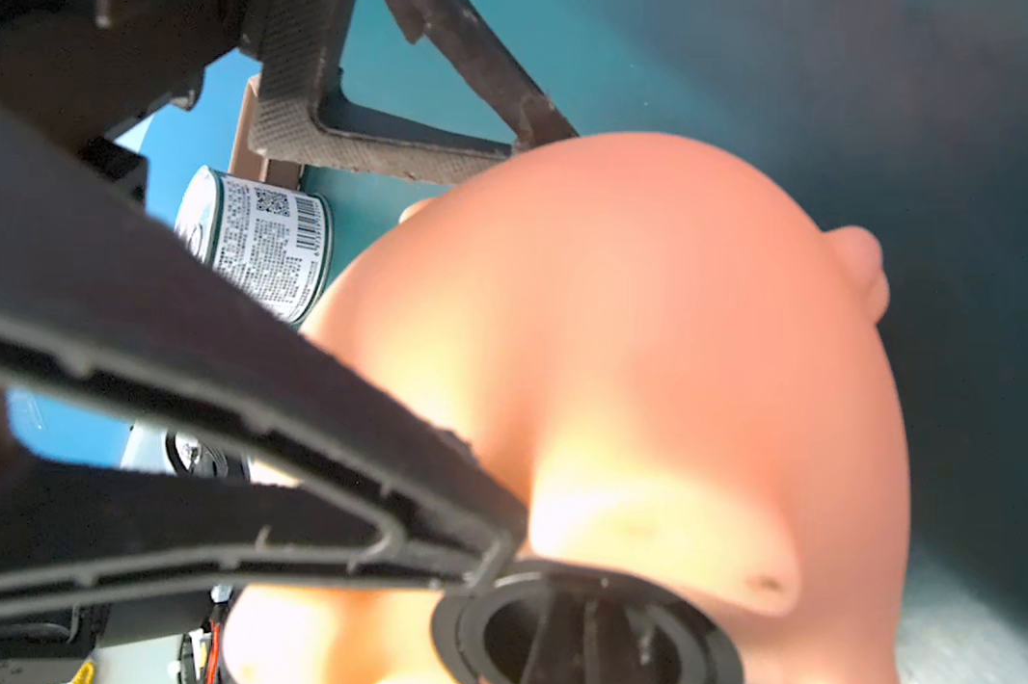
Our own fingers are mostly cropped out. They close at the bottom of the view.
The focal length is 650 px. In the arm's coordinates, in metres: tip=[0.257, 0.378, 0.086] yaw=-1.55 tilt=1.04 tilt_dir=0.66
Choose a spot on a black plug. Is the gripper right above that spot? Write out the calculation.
Black plug: pixel (691, 665)
Where the gripper would land: (566, 644)
Gap right in the picture ≈ 0.017 m
Gap up in the picture ≈ -0.001 m
Picture right, in the arm's axes = (cos(yaw), sin(yaw)) = (cos(-1.55), sin(-1.55)) = (0.021, -1.000)
Picture up, in the arm's axes = (-sin(yaw), cos(yaw)) = (1.000, 0.021)
Move = gap right * picture right + gap up * picture up = 0.017 * (0.021, -1.000) + (-0.001) * (1.000, 0.021) = (-0.001, -0.017) m
New position = tip + move = (0.257, 0.378) + (-0.001, -0.017) = (0.256, 0.361) m
Length of the move = sqrt((-0.001)^2 + (-0.017)^2) = 0.017 m
Lined up (within 0.02 m)? 0.017 < 0.02, so yes
